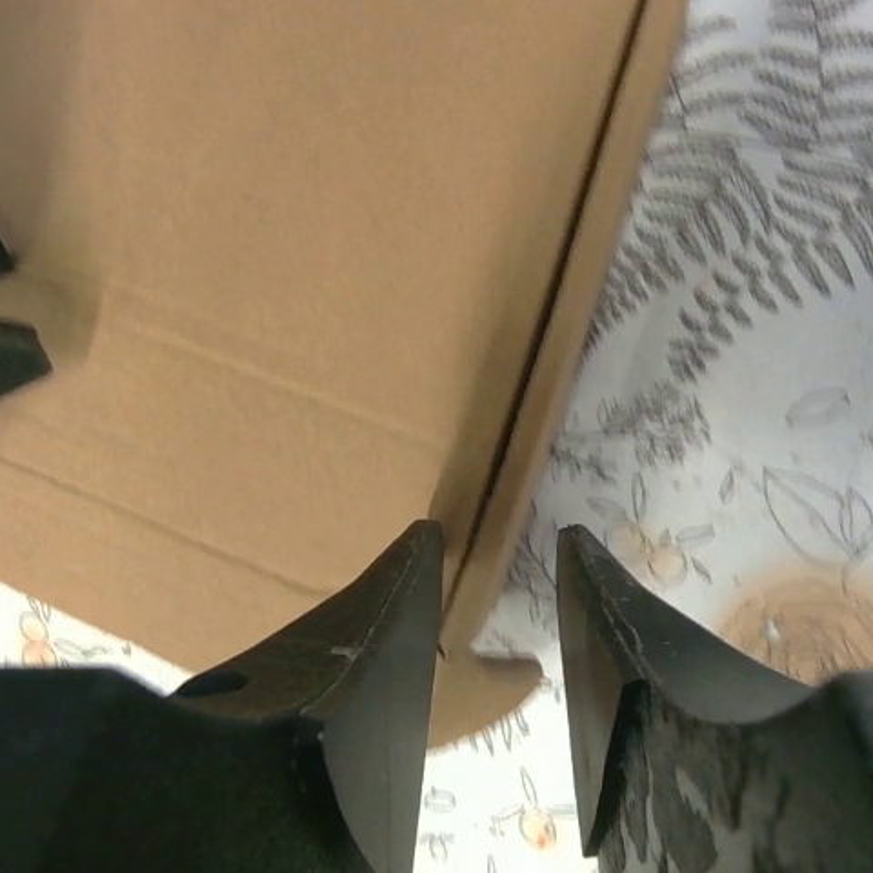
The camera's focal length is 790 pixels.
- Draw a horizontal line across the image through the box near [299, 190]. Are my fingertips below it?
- Yes.
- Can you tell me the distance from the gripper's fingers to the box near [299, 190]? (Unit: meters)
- 0.078 m.
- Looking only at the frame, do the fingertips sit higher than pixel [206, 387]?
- No.
